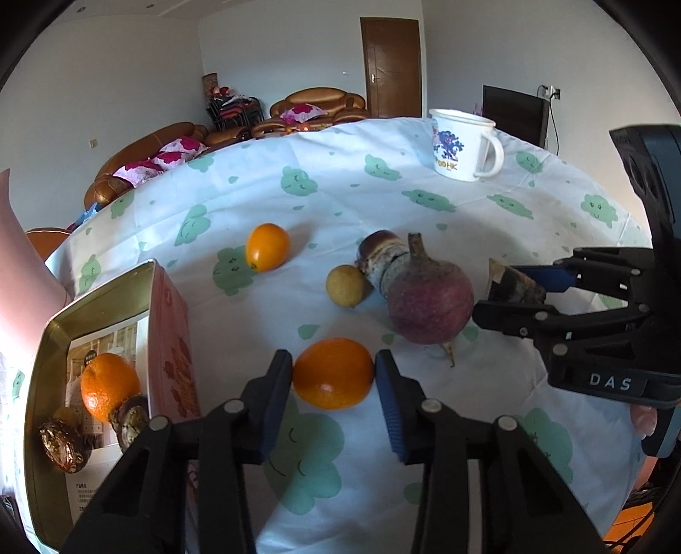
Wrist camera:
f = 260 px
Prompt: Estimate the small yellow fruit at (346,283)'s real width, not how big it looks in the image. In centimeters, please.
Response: Approx. 2.5 cm

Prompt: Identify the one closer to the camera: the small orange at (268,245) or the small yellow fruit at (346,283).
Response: The small yellow fruit

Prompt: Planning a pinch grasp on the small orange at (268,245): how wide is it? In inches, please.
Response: Approx. 1.4 in

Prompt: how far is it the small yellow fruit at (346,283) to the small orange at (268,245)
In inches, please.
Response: Approx. 2.8 in

